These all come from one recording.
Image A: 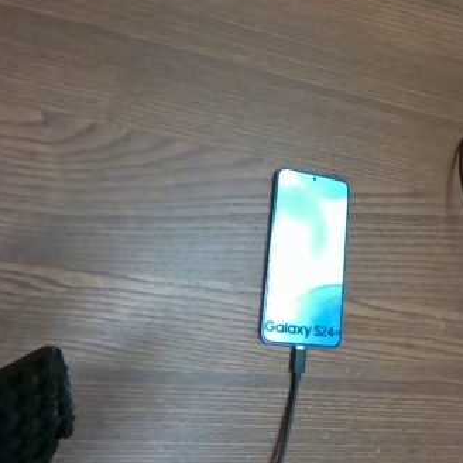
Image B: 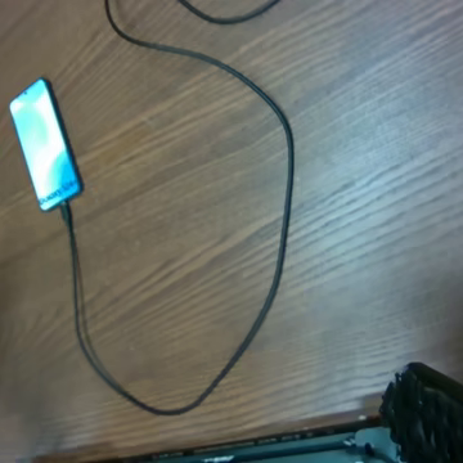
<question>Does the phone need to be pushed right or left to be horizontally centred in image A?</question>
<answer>Left.</answer>
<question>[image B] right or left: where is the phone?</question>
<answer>Left.</answer>
